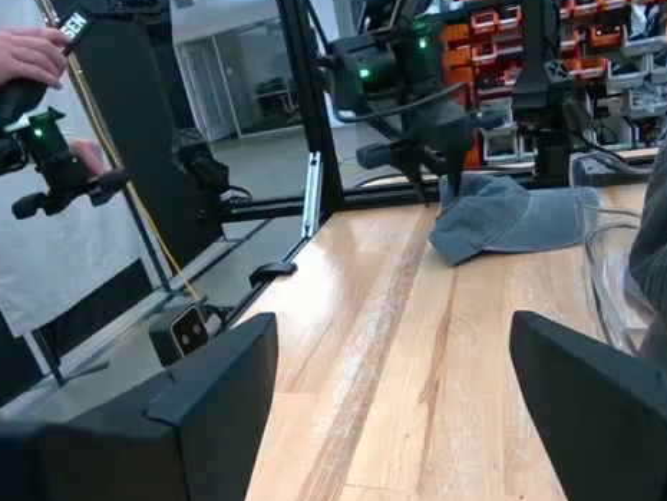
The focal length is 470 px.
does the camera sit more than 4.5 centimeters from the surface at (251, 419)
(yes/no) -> yes
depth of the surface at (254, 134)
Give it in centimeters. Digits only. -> 488.3
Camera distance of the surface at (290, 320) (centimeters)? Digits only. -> 49.9
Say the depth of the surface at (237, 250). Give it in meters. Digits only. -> 3.532
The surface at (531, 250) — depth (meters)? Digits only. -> 0.528
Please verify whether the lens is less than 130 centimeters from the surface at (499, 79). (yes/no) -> no
